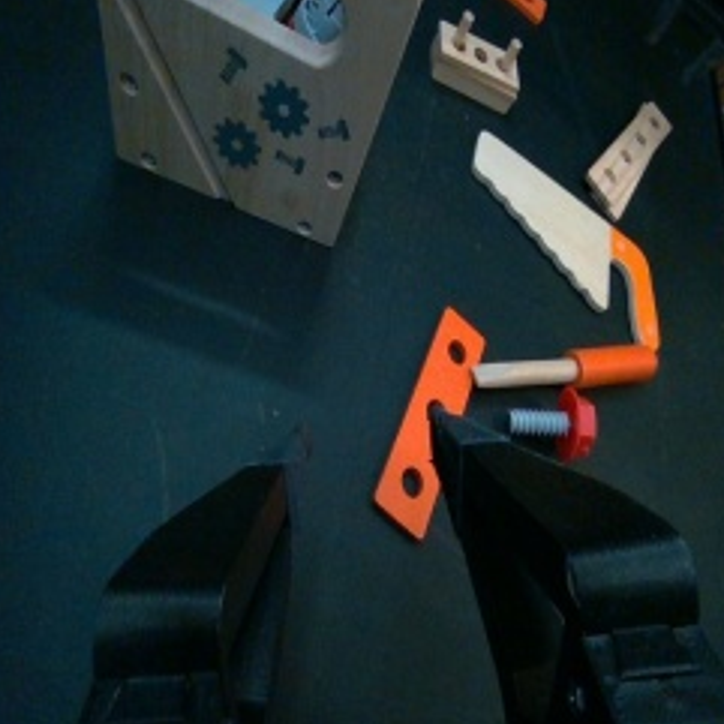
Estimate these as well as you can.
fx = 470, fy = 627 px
From the look of it, the surface at (x=695, y=244) is 34 cm from the camera.
The depth of the surface at (x=7, y=389) is 17 cm.
In camera coordinates, the surface at (x=73, y=659) has a depth of 15 cm.
As the crow flies, the surface at (x=683, y=665) to the surface at (x=7, y=389) is 20 cm.
The real-world distance between the surface at (x=695, y=244) and the surface at (x=479, y=497) is approximately 34 cm.
Along the camera's viewing axis, the surface at (x=374, y=695) is 18 cm out.
Of the pair the surface at (x=683, y=665) and the surface at (x=479, y=497), the one farther out is the surface at (x=479, y=497).
